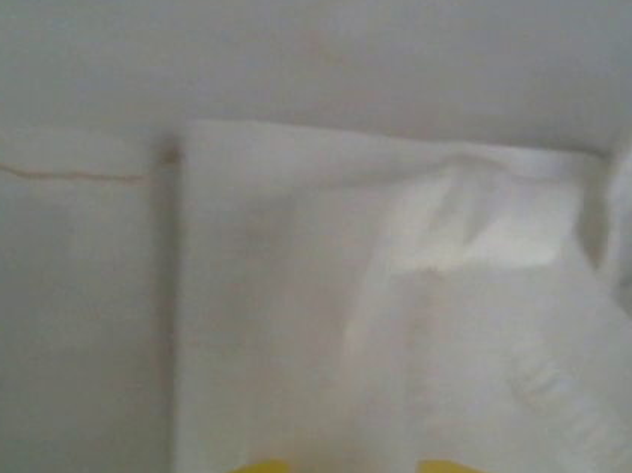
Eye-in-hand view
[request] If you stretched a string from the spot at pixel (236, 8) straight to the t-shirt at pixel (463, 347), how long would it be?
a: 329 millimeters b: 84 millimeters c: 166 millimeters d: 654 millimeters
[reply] b: 84 millimeters
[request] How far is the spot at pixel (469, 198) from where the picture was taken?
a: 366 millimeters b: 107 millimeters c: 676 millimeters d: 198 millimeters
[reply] b: 107 millimeters
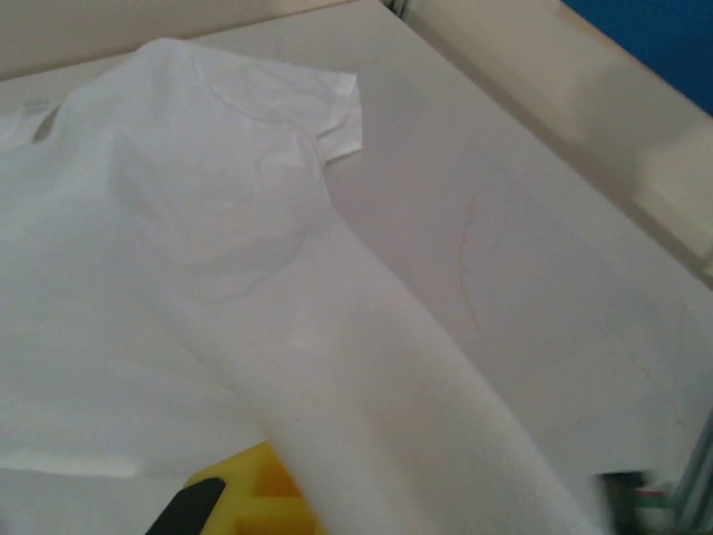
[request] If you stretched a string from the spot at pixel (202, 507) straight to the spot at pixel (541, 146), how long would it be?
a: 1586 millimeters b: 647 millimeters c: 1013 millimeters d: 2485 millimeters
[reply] b: 647 millimeters
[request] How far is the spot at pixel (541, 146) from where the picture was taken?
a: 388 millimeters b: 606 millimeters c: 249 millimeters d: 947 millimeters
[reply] b: 606 millimeters
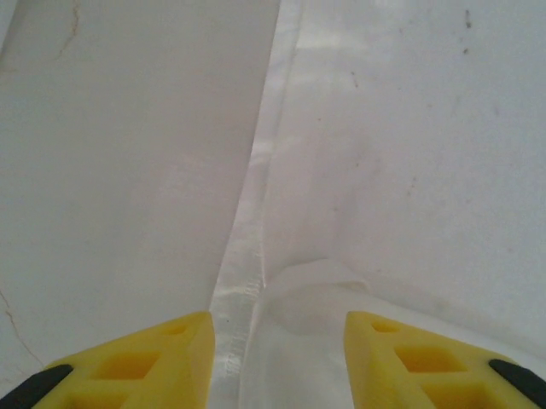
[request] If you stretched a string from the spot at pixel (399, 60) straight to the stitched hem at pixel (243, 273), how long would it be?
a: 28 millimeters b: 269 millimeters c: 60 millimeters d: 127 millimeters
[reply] d: 127 millimeters
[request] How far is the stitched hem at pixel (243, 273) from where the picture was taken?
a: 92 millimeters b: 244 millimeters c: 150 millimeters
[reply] c: 150 millimeters
